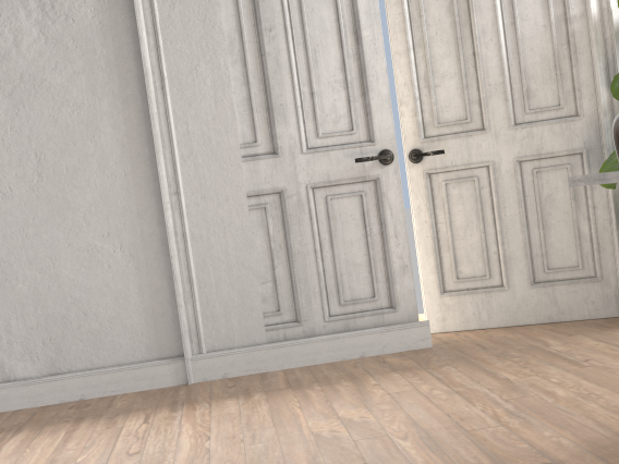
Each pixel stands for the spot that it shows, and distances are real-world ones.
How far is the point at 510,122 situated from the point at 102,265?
2239 millimetres

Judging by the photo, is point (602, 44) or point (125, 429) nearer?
point (125, 429)

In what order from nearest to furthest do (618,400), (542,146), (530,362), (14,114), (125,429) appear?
(618,400), (125,429), (530,362), (14,114), (542,146)

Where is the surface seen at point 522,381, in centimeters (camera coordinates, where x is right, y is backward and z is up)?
(84, -377, -59)

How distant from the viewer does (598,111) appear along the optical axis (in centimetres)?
498

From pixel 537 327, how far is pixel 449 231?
2.31 ft

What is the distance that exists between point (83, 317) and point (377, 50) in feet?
6.48

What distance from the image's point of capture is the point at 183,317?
4.76 metres

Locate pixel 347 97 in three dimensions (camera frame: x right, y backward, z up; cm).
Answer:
(19, -490, 68)

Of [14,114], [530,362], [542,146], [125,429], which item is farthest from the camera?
[542,146]

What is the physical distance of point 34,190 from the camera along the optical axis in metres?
4.71

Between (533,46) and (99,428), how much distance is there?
9.62 feet

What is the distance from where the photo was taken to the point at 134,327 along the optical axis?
4.77m

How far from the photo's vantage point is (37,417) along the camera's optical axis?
4.42m

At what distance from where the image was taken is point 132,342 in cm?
477

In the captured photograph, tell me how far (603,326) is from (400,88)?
166 centimetres

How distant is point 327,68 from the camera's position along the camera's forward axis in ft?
16.0

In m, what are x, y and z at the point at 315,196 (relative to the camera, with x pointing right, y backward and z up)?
(0.03, -4.88, 0.18)

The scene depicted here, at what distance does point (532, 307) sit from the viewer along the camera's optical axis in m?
5.16

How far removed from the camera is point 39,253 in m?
4.72

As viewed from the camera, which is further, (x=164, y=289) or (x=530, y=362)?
(x=164, y=289)

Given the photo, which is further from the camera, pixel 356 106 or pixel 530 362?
pixel 356 106

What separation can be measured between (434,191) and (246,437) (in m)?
2.27
